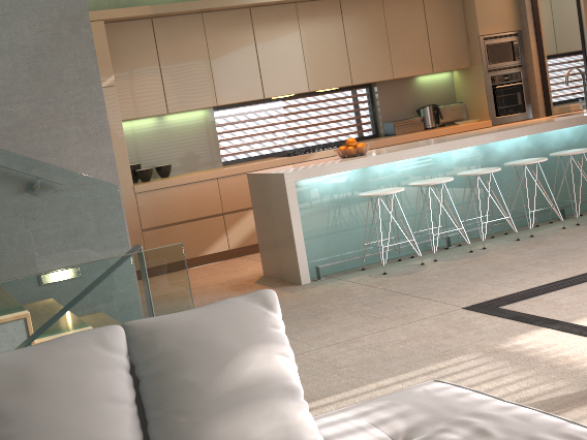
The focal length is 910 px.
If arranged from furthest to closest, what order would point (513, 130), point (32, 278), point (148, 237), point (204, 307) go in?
point (148, 237) → point (513, 130) → point (32, 278) → point (204, 307)

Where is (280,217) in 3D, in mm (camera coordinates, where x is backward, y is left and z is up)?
(-7358, 103, 21)

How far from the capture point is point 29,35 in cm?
630

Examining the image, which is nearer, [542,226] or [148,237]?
[542,226]

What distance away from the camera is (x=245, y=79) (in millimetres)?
9376

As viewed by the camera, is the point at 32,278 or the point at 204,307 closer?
the point at 204,307

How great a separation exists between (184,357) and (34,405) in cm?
42

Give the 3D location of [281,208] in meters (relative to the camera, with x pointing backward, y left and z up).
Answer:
(-7.30, 0.09, 0.10)

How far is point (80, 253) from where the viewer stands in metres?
5.19

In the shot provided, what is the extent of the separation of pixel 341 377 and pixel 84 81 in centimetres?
308

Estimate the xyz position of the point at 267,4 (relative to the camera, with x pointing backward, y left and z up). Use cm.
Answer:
(-941, 27, 223)

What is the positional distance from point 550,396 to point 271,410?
1790mm

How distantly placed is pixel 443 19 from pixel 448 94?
0.96 meters

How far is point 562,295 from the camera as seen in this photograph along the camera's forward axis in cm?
564

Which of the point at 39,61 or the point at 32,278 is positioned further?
the point at 39,61

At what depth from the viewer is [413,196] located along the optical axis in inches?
308

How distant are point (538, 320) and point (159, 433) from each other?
3118 millimetres

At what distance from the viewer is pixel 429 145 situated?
25.2 ft

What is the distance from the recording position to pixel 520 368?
4336 mm

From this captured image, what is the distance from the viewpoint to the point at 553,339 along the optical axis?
185 inches

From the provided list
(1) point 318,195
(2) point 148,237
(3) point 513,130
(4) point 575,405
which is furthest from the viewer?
(2) point 148,237

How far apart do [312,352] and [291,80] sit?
16.1 ft

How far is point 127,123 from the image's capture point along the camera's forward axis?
9.30 meters
